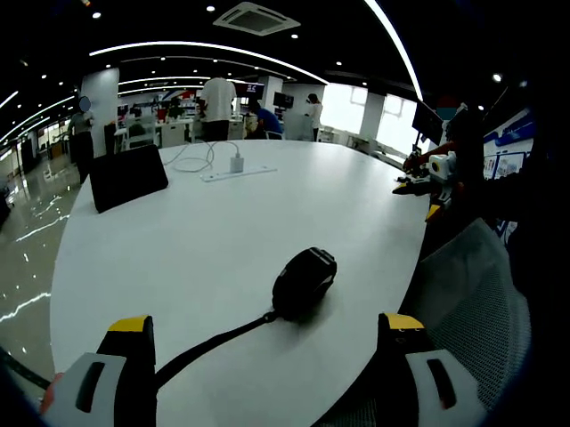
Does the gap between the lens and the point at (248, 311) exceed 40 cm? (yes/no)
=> no
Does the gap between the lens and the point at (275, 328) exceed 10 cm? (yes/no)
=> yes
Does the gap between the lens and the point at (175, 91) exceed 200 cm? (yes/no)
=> yes
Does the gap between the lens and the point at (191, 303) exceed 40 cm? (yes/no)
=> no
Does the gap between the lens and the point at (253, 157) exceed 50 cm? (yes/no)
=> yes
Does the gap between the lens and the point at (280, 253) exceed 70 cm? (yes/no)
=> no
